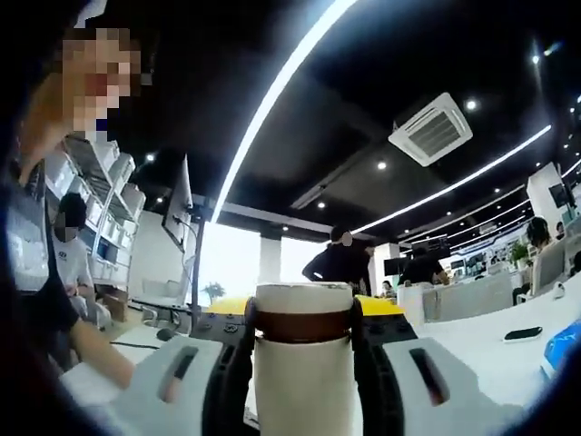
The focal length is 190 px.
1. Report the depth value at pixel column 249, row 217.
A) 28.8ft B) 16.3ft C) 9.3ft D) 5.2ft
B
2. Depth check: which is nearer the camera, pixel column 321, row 305 or pixel column 290, row 154?
A) pixel column 290, row 154 B) pixel column 321, row 305
B
3. distance camera pixel column 452, row 183
A) 6.6ft B) 9.8ft C) 4.4ft
B
4. Tell me which of pixel column 338, row 299 and pixel column 391, row 158 sits nearer to the lens.
A) pixel column 338, row 299 B) pixel column 391, row 158
A
5. Where along the depth axis is pixel column 142, row 247, counting from the camera?
A) 5.7ft B) 38.2ft C) 10.8ft D) 20.3ft
C
6. How far apart are pixel column 338, row 299 and pixel column 452, row 183 in real space, point to point?
A) 14.1ft B) 8.5ft
A
